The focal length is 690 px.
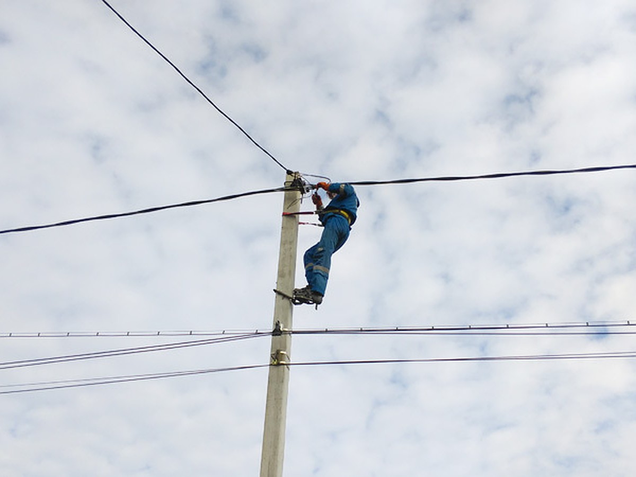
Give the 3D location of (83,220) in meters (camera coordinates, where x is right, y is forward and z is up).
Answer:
(-2.52, 7.42, 0.19)

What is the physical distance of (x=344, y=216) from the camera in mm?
7637

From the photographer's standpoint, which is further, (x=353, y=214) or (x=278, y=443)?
(x=353, y=214)

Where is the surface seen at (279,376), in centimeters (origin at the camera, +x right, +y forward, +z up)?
(-32, 580, -116)

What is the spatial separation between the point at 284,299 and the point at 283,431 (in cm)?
121

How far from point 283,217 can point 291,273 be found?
0.64 meters

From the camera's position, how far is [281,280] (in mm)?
6383

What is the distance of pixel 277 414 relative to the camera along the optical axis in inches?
221

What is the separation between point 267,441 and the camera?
5.53 m

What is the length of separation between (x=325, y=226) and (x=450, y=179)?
144cm

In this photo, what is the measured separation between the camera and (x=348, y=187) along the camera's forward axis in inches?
302

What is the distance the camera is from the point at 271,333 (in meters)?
6.10

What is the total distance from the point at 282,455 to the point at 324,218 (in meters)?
2.81

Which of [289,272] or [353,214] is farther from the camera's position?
[353,214]

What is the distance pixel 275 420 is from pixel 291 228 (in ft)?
6.25

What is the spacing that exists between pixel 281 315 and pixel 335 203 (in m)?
1.87

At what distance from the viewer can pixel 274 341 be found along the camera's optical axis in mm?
5996

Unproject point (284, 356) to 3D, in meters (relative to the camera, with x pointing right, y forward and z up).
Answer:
(-0.29, 5.89, -1.01)

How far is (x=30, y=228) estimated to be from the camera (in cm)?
745

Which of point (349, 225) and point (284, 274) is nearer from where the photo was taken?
point (284, 274)

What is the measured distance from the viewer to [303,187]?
7094mm
